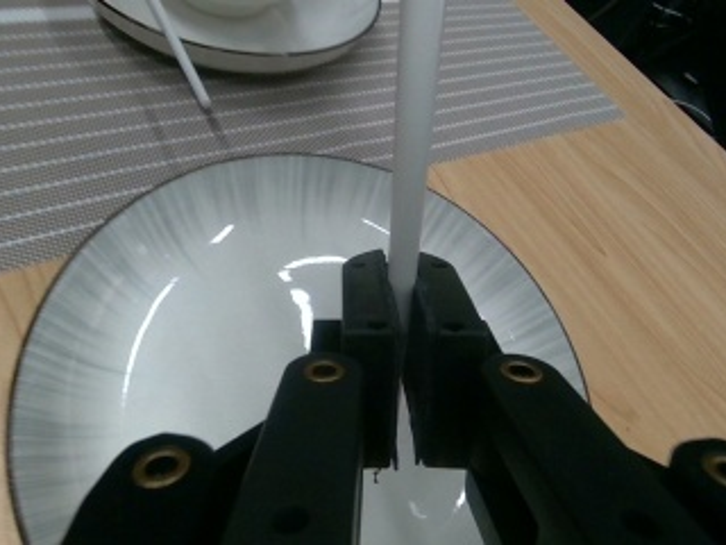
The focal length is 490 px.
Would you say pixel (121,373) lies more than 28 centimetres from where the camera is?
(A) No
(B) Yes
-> A
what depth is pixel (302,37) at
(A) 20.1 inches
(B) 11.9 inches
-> B
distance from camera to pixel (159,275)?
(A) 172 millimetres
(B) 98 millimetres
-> A
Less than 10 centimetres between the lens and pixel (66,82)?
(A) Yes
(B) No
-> B
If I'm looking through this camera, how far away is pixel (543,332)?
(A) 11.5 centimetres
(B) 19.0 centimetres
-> B
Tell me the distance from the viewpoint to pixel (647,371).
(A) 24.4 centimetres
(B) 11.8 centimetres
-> A
